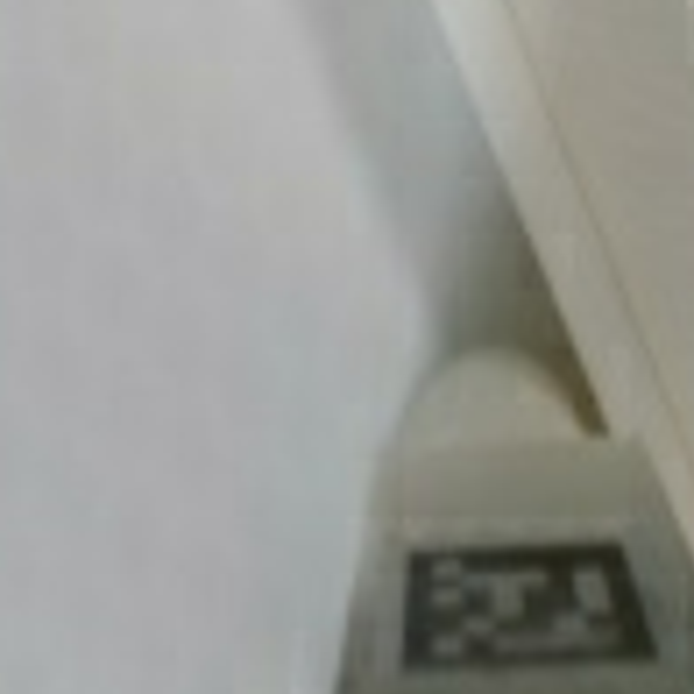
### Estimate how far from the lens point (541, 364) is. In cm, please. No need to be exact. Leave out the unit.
16

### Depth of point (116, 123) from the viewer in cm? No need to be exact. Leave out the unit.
16

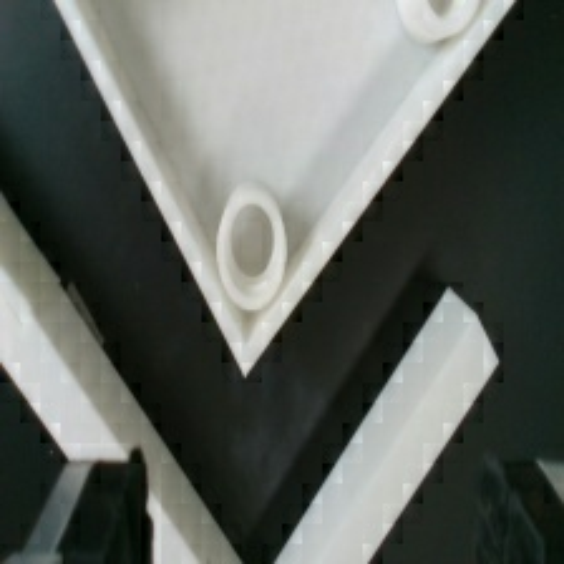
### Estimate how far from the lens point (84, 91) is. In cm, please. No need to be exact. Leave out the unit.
20

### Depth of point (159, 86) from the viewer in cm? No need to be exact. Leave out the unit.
19

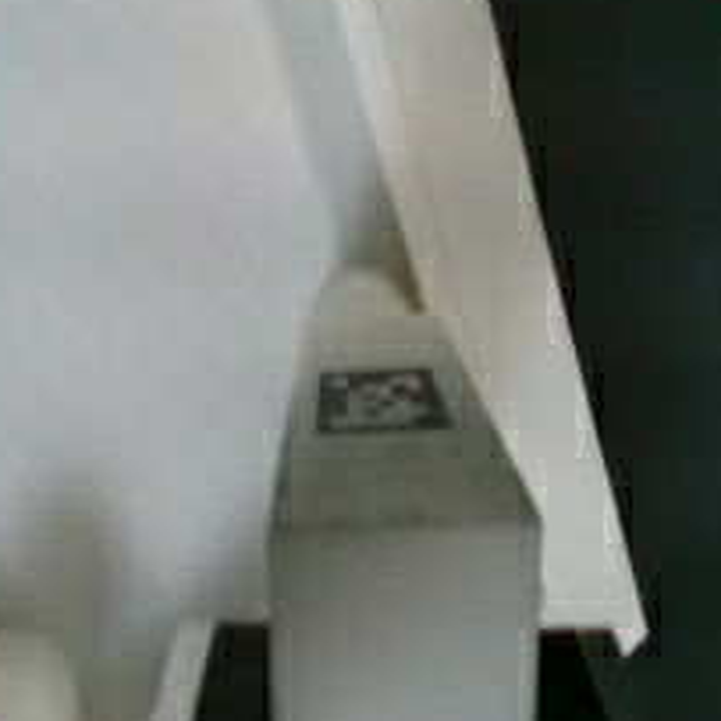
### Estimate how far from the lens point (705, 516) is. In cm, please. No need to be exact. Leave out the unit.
17

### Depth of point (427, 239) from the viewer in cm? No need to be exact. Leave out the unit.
12

